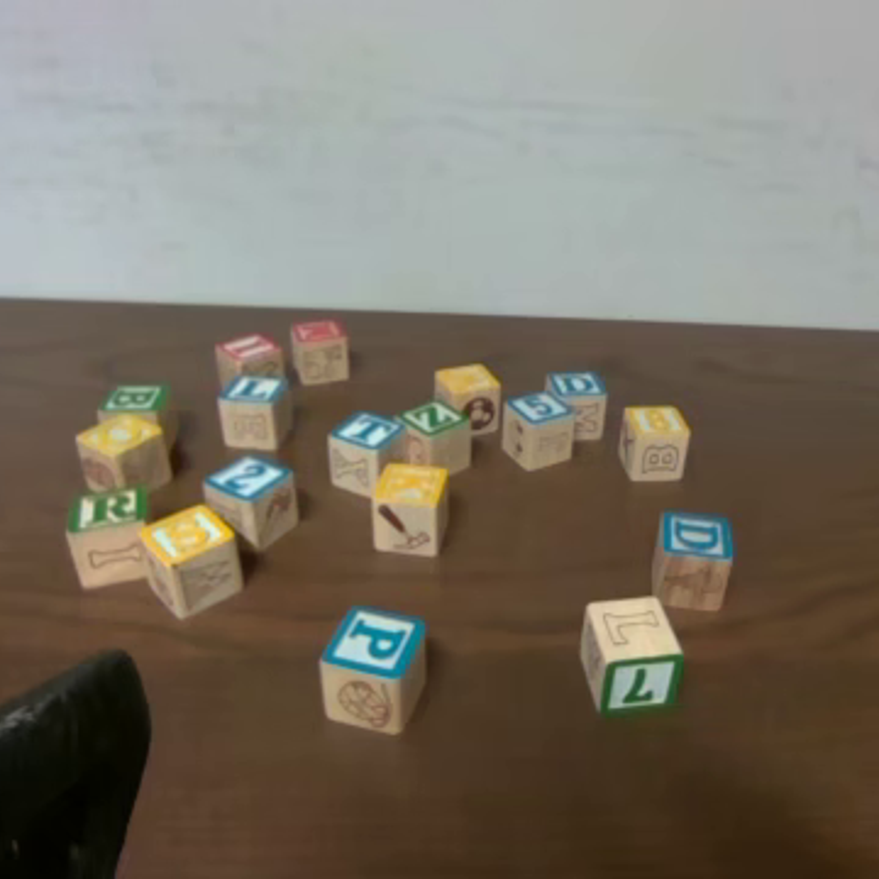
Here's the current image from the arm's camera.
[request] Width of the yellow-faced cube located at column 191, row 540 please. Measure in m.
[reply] Maybe 0.039 meters.
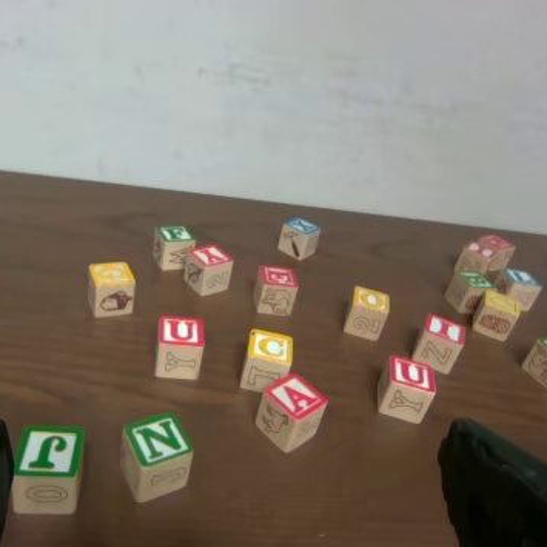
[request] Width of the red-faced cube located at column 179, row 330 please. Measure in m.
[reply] Maybe 0.030 meters.
